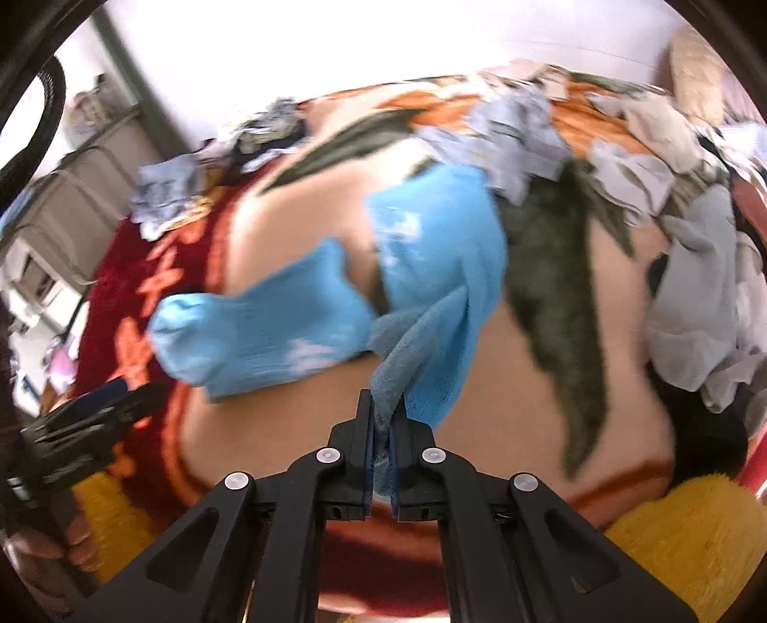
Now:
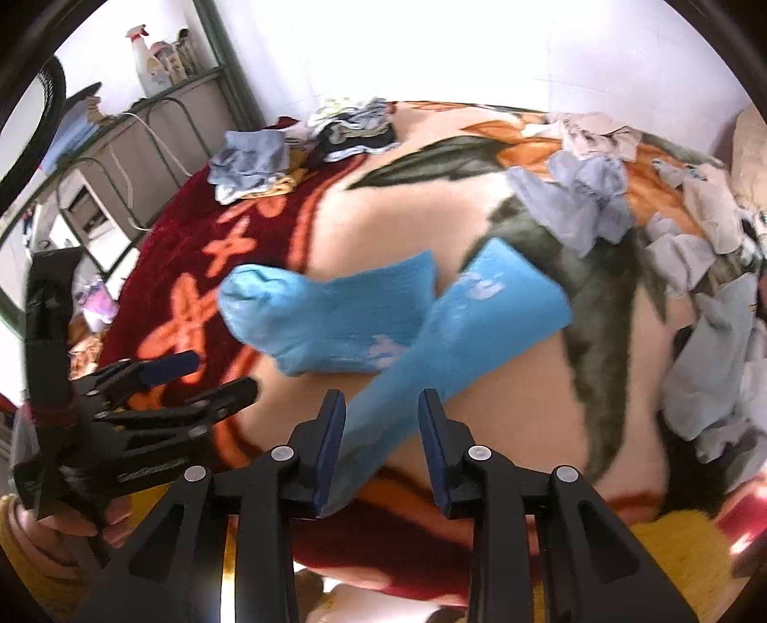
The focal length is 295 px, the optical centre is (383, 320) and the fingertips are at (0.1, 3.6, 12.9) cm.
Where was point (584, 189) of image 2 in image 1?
[500, 127]
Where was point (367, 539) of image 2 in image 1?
[329, 565]
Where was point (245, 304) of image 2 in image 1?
[172, 336]
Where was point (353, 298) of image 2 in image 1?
[264, 306]
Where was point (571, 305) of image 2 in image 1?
[509, 258]
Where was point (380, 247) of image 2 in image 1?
[290, 246]
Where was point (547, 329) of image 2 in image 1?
[483, 291]
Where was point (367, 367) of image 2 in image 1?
[288, 377]
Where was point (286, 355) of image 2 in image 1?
[212, 380]
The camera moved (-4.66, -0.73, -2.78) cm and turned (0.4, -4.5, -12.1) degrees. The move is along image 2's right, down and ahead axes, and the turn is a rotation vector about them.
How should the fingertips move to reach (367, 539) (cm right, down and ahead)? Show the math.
In image 1: (329, 565)
Lens distortion: too large to triangulate
Depth ~ 17.3 cm
Right of the camera ~ -1.2 cm
Down from the camera ~ 16.1 cm
From the fingertips = (right, down, depth) - fingertips = (-1.2, 16.1, 17.3) - (0.1, 3.6, 12.9) = (-1.3, 12.5, 4.4) cm
Between the fingers? no
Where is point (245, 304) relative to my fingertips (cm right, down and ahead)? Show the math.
In image 1: (172, 336)
Lens distortion: too large to triangulate
Depth ~ 28.5 cm
Right of the camera ~ -14.5 cm
Down from the camera ~ -1.8 cm
From the fingertips = (right, down, depth) - fingertips = (-14.5, -1.8, 28.5) - (0.1, 3.6, 12.9) = (-14.6, -5.4, 15.6) cm
Between the fingers? no
